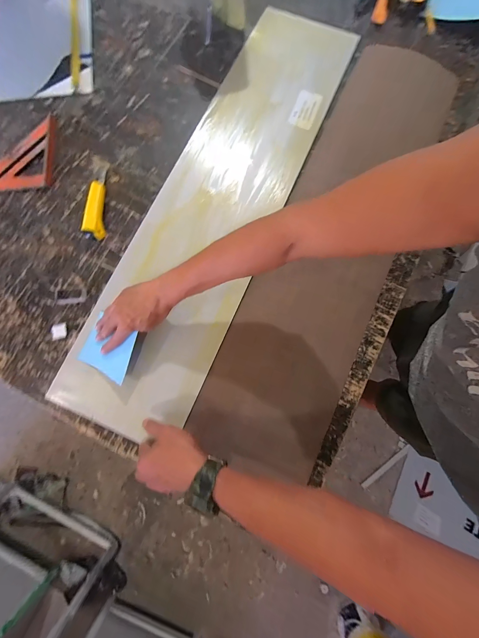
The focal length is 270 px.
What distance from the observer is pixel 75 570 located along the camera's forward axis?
126.3cm

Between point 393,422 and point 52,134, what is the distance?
107.3cm

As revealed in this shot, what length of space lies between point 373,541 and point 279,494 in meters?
0.11

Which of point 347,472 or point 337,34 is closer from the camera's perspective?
point 337,34

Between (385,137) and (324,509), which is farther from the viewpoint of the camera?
(385,137)

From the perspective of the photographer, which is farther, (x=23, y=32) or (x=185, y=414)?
(x=23, y=32)

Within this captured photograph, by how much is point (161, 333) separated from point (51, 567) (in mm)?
1440

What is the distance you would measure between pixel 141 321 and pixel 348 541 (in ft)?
1.31

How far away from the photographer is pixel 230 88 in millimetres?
620

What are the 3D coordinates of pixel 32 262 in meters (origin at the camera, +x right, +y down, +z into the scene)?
(-0.418, -0.118, 0.551)

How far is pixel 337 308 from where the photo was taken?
56.4 centimetres

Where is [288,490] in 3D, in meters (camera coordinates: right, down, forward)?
(0.064, 0.217, 0.351)

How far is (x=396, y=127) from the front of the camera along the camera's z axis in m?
0.70

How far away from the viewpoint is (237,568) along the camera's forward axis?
1357 millimetres

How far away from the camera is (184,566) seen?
131.9 centimetres

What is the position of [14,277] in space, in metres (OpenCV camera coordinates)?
(-0.452, -0.086, 0.549)

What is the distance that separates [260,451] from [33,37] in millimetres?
1148

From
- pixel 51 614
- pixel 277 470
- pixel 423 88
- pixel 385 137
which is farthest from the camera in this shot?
pixel 51 614

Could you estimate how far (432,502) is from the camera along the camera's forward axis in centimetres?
112.7

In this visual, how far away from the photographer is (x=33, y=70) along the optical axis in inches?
26.85

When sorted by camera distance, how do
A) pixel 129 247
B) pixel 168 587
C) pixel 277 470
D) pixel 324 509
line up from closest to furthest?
pixel 324 509 < pixel 277 470 < pixel 129 247 < pixel 168 587

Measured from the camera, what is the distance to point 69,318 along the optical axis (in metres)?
0.53

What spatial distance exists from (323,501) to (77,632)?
142.2cm
